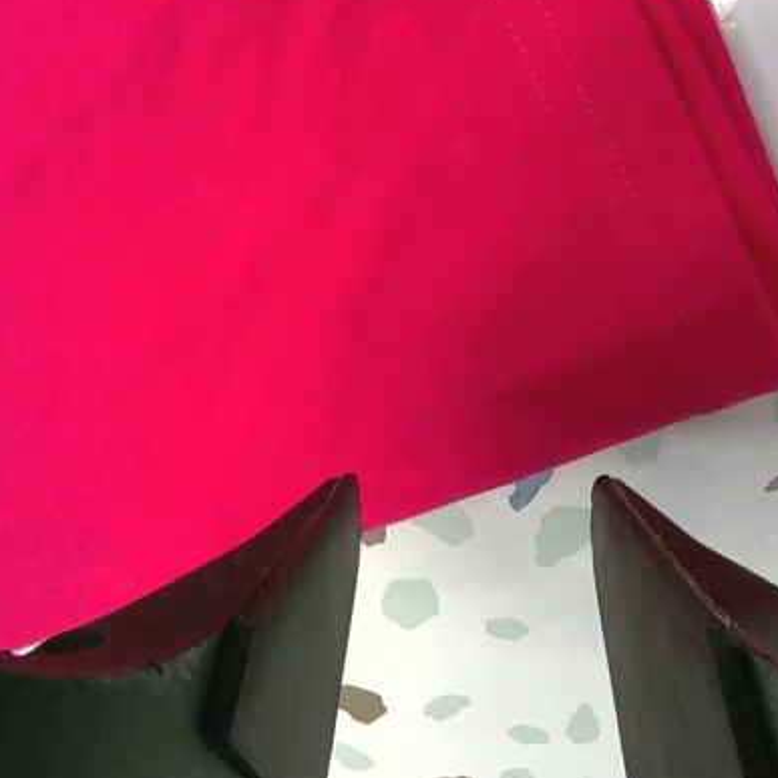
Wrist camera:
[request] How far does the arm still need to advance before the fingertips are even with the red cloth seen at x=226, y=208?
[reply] Roughly 2.5 in.
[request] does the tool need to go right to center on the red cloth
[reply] No.
